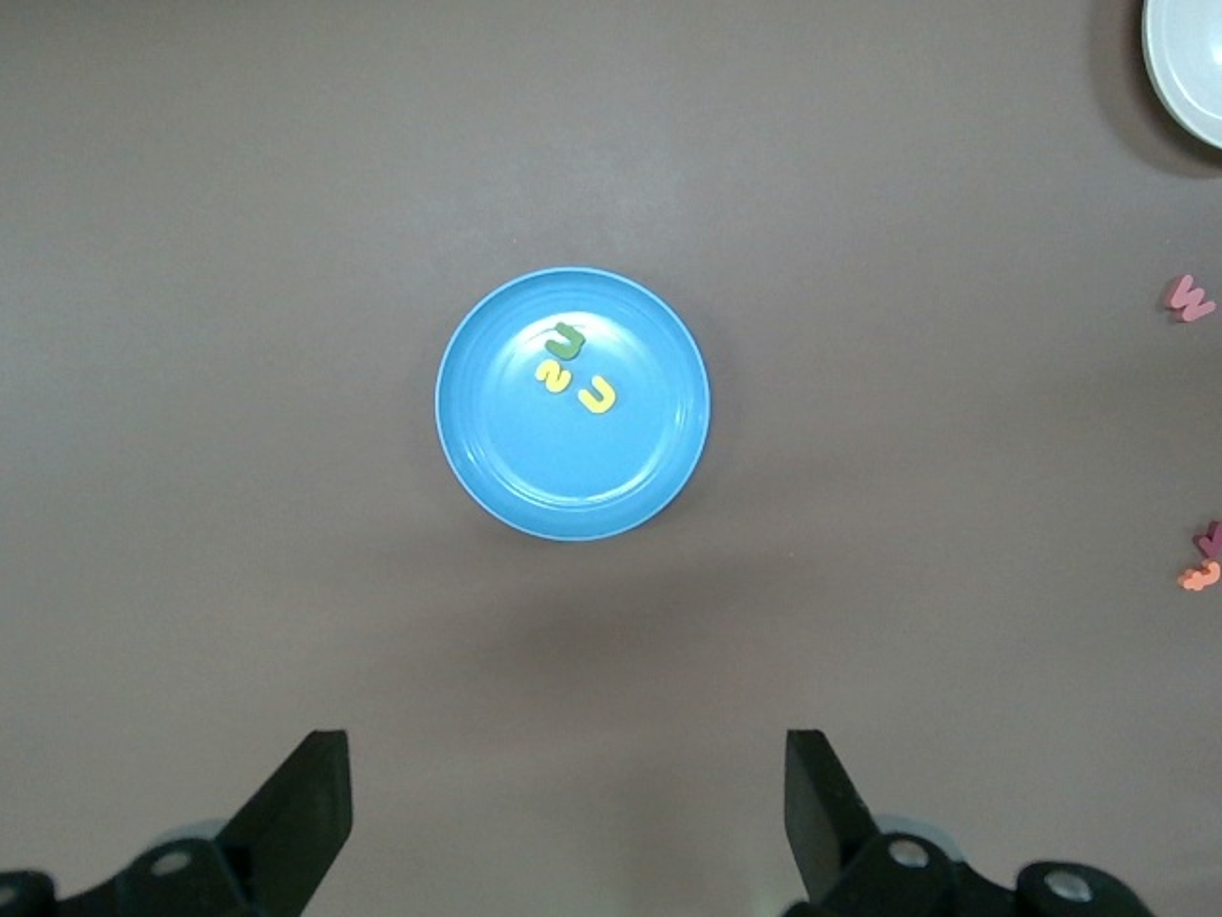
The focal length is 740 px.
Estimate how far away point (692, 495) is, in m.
0.571
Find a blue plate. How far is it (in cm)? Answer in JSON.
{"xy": [573, 478], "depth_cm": 55.9}
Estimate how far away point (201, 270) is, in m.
0.534
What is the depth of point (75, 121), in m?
0.516
